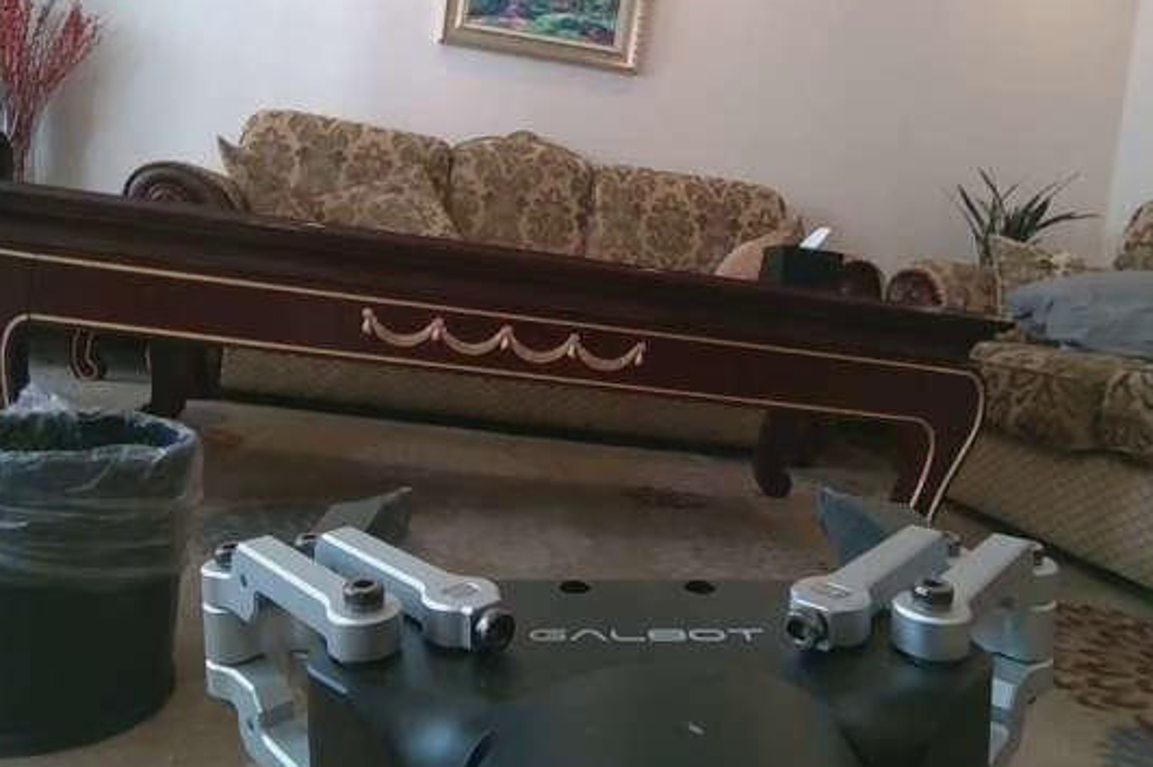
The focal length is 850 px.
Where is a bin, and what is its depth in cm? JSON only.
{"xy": [55, 568], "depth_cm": 72.6}
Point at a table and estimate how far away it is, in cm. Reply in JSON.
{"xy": [458, 330], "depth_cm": 134.8}
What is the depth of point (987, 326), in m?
1.40
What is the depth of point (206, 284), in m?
1.30
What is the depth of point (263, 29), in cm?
327.1
